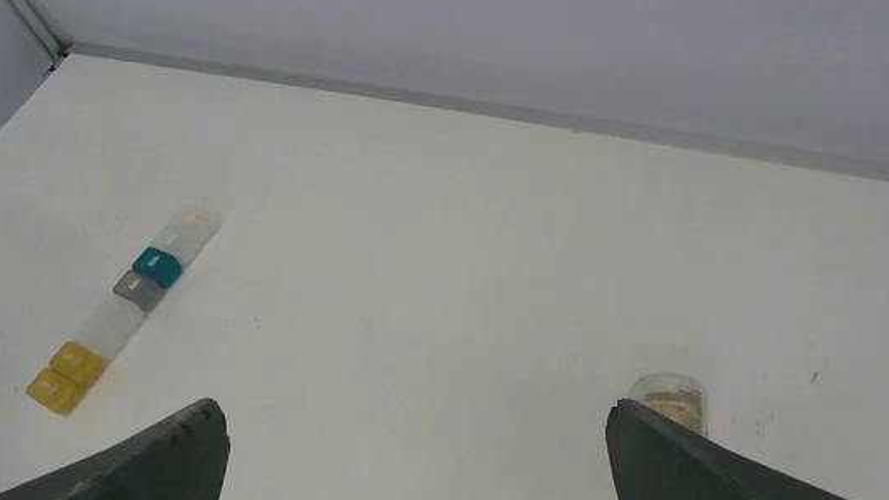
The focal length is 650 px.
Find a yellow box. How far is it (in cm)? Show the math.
Position in the image: (79, 364)
Opposite edges: (58, 351), (98, 376)
Size in pixels = sqrt((98 - 58)^2 + (376 - 351)^2) = 47 px
Physical size: about 4.0 cm
Depth = focal length * physical size / size in pixels = 650 * 4.0 / 47 = 55.3 cm
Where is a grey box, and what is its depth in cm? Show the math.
Position in the image: (134, 287)
Opposite edges: (120, 278), (157, 301)
Size in pixels = sqrt((157 - 120)^2 + (301 - 278)^2) = 44 px
Physical size: about 4.1 cm
Depth = focal length * physical size / size in pixels = 650 * 4.1 / 44 = 60.6 cm
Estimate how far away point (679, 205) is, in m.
0.57
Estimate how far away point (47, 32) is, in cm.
88.6
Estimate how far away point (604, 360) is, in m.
0.51
